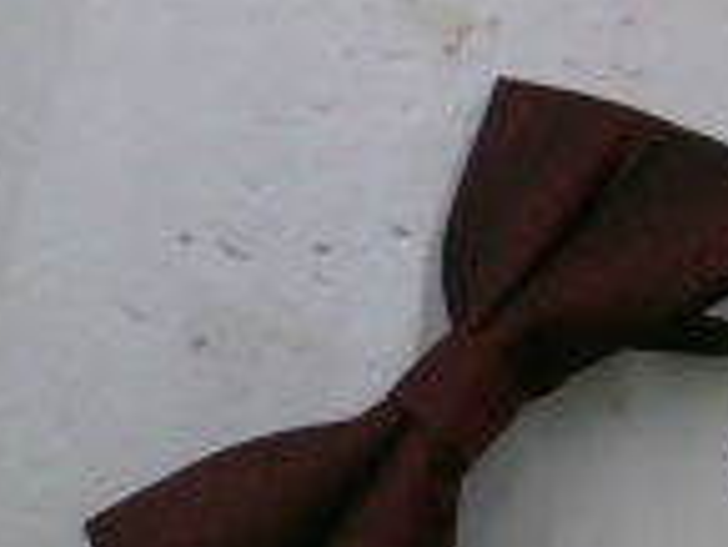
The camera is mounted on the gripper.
the point at (374, 504) depth estimate (centimetres): 16.0
camera range to the point at (665, 283) (centimetres): 16.8
d(the point at (374, 504), the point at (665, 283)) (centimetres): 5.4
measured depth of the point at (454, 429) (centimetres): 16.2
the point at (564, 112) depth (centimetres): 19.0
the point at (615, 464) distance from lens (centimetres): 18.1
the point at (539, 278) to the point at (564, 112) dist (centimetres): 3.5
distance from camera to the point at (539, 278) (centimetres): 17.2
